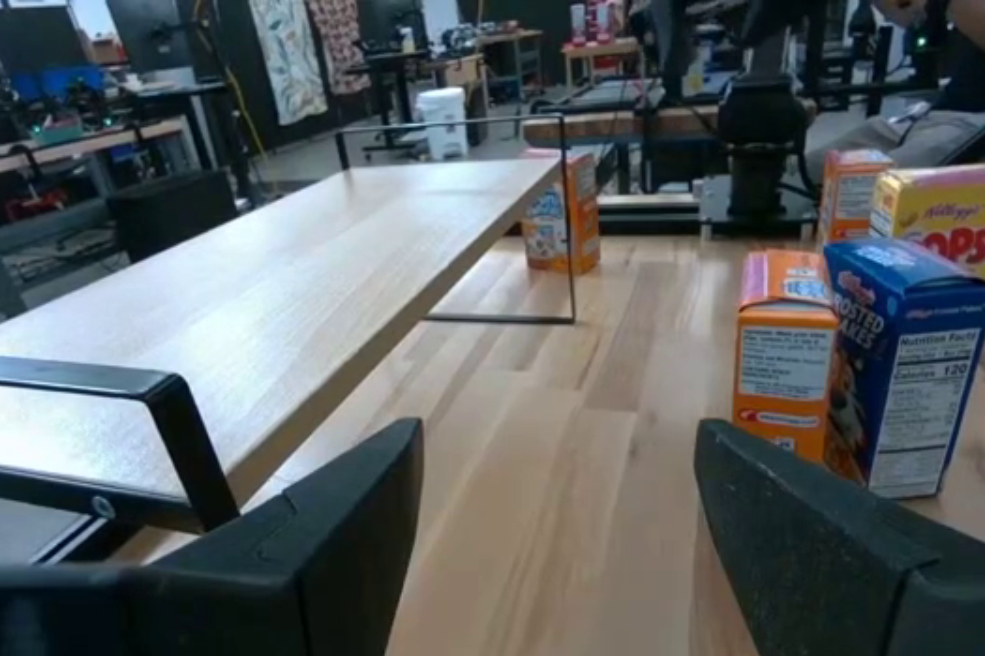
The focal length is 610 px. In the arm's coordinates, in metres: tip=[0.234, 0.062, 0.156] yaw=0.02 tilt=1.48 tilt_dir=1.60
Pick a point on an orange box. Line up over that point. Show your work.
Orange box: pixel (785, 308)
Where the gripper would land: below the image
Error right in the image ≈ 0.100 m
Error up in the image ≈ 0.151 m
Image right, in the arm's axes = (cos(yaw), sin(yaw)) = (cos(0.02), sin(0.02)) = (1.000, 0.020)
Image up, in the arm's axes = (-sin(yaw), cos(yaw)) = (-0.020, 1.000)
Move = error right × image right + error up × image up = 0.100 × (1.000, 0.020) + 0.151 × (-0.020, 1.000) = (0.097, 0.153) m
New position = tip + move = (0.234, 0.062) + (0.097, 0.153) = (0.331, 0.215) m
Length of the move = √(0.097² + 0.153²) = 0.181 m
Lined up before moving (within 0.02 m)? 0.181 ≥ 0.02, so no
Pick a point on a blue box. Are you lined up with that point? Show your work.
Blue box: pixel (914, 306)
Where the gripper would land: below the image
Error right in the image ≈ 0.159 m
Error up in the image ≈ 0.157 m
Image right, in the arm's axes = (cos(yaw), sin(yaw)) = (cos(0.02), sin(0.02)) = (1.000, 0.020)
Image up, in the arm's axes = (-sin(yaw), cos(yaw)) = (-0.020, 1.000)
Move = error right × image right + error up × image up = 0.159 × (1.000, 0.020) + 0.157 × (-0.020, 1.000) = (0.156, 0.160) m
New position = tip + move = (0.234, 0.062) + (0.156, 0.160) = (0.390, 0.222) m
Length of the move = √(0.156² + 0.160²) = 0.223 m
Lined up (within 0.02 m)? 0.223 ≥ 0.02, so no
